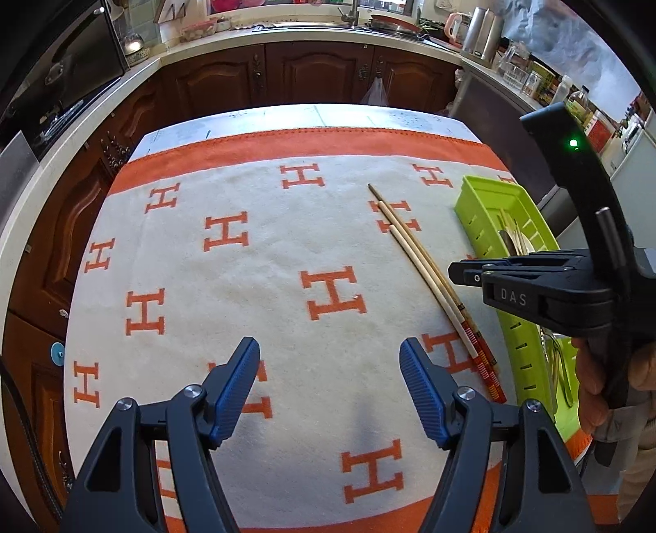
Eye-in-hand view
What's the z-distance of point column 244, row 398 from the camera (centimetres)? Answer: 9.5 cm.
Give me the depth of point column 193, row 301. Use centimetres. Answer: 19.7 cm.
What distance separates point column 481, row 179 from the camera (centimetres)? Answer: 24.1 cm.
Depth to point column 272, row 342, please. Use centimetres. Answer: 18.8 cm.
